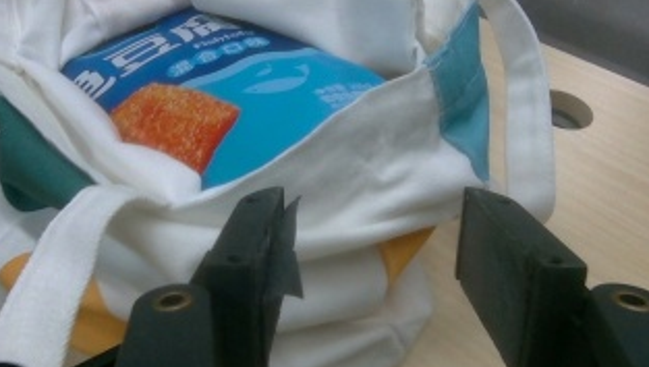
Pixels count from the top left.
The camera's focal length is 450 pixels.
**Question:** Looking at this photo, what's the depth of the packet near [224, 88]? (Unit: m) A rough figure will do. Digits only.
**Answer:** 0.21

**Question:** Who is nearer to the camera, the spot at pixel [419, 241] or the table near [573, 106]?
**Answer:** spot at pixel [419, 241]

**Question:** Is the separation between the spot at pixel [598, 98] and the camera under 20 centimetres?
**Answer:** no

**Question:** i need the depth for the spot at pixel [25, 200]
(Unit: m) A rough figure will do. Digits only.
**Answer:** 0.20

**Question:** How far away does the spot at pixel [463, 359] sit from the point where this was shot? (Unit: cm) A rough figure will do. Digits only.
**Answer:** 22

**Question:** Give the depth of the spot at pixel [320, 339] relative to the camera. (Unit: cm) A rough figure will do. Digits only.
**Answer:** 19

